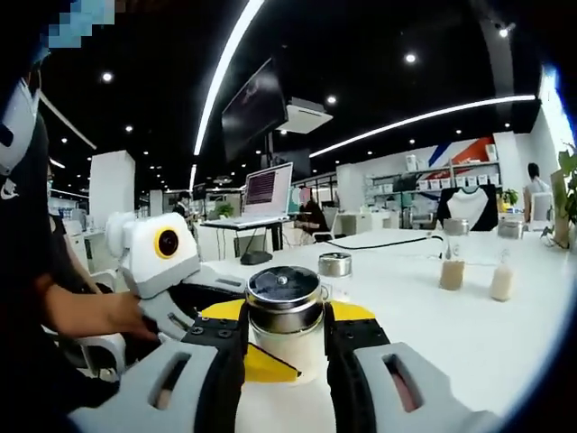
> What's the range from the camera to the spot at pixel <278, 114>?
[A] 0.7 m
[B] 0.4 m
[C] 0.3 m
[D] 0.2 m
[A]
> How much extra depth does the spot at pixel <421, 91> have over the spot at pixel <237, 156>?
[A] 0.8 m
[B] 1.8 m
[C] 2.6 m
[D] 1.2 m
[D]
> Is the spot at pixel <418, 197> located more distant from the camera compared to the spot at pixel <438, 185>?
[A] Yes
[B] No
[A]
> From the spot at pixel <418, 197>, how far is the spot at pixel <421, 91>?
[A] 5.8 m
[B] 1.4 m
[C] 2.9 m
[C]
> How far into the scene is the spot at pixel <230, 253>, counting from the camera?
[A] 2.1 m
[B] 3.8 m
[A]
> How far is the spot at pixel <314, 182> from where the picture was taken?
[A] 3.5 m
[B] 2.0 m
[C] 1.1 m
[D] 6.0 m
[D]
